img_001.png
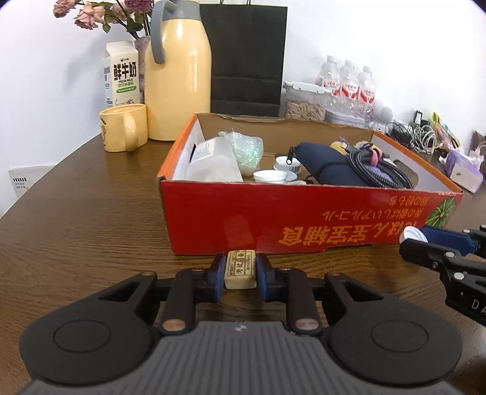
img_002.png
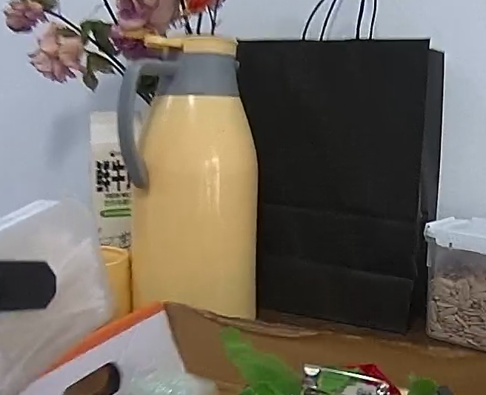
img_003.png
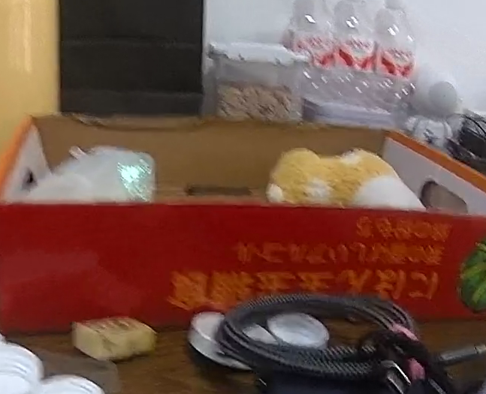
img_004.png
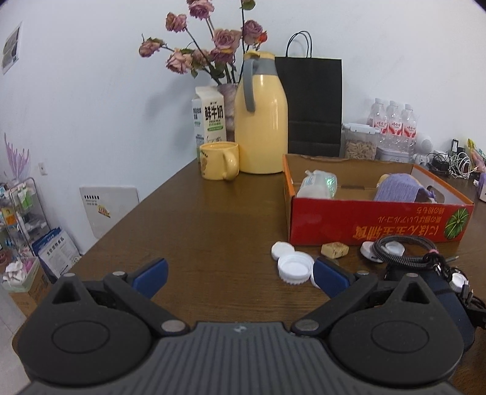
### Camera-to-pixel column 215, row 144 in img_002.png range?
Its depth is about 21.8 inches.

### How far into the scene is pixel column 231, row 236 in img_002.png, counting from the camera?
Roughly 22.4 inches from the viewpoint.

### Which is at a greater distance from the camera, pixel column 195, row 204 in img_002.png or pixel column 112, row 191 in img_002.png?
Pixel column 112, row 191 in img_002.png, it's more distant.

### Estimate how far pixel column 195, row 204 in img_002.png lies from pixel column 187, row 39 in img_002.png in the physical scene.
Close to 6.7 inches.

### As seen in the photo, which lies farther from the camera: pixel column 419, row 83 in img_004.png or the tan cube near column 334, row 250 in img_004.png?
Pixel column 419, row 83 in img_004.png.

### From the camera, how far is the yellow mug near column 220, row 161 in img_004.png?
Its depth is about 20.4 inches.

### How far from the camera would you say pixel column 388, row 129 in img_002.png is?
22.9 inches.

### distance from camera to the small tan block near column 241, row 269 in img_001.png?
Around 5.6 inches.

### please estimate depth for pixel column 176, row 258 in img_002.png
22.0 inches or so.

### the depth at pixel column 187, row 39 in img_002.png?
I'd estimate 21.8 inches.

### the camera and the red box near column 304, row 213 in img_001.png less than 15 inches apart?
Yep

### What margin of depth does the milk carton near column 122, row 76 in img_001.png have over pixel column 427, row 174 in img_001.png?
6.8 inches, approximately.

